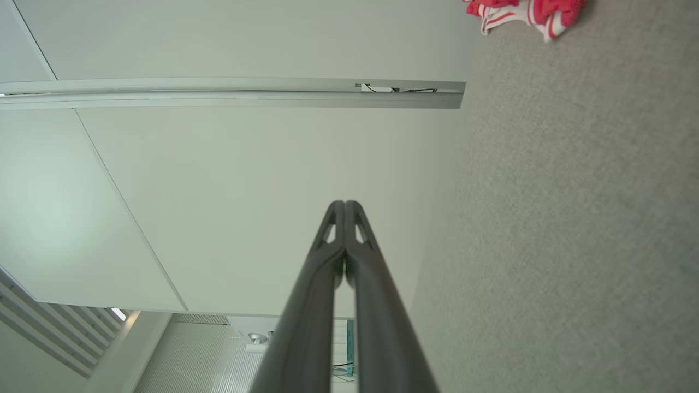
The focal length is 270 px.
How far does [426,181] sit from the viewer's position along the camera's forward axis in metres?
0.769

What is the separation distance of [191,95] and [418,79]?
54.6 centimetres

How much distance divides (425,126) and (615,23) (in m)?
0.555

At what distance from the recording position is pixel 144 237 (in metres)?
0.945

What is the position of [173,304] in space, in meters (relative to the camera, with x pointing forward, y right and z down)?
(1.207, -0.803, 0.519)

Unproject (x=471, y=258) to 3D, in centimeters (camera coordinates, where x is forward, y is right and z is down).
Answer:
(28.9, 13.5, 7.2)

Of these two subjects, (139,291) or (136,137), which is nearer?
(136,137)

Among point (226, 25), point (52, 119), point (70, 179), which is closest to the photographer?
point (226, 25)

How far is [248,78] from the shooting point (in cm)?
61.9

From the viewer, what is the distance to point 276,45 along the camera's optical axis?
1.884 feet

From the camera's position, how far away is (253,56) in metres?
0.589

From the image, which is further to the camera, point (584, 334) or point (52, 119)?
point (52, 119)

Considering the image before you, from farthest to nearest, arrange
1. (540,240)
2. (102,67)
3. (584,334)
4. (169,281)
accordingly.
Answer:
(169,281)
(102,67)
(540,240)
(584,334)

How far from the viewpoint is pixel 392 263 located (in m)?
0.972

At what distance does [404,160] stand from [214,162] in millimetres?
535

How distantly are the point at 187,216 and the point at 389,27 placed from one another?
822 millimetres

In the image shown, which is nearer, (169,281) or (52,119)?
(52,119)

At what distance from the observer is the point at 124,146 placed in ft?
2.404

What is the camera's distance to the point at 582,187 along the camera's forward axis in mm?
149

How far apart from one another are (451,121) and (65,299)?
169.1 centimetres

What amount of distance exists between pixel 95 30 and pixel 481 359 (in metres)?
0.920

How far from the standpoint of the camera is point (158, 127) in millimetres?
699

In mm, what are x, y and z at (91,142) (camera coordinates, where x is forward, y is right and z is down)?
(728, -726, -144)
